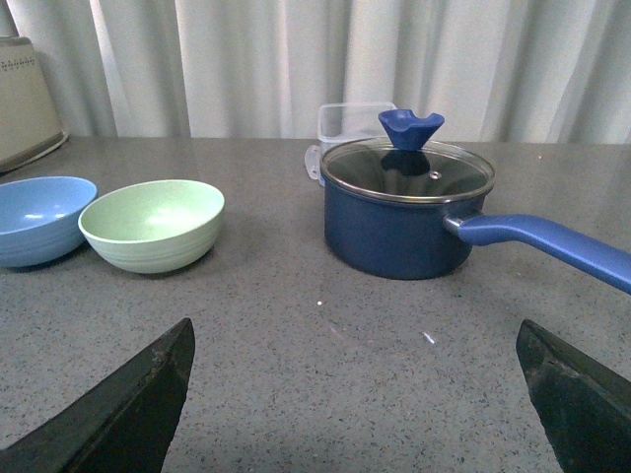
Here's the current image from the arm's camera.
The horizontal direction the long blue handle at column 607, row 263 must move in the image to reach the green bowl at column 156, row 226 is left.
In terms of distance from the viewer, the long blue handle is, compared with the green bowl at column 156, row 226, closer.
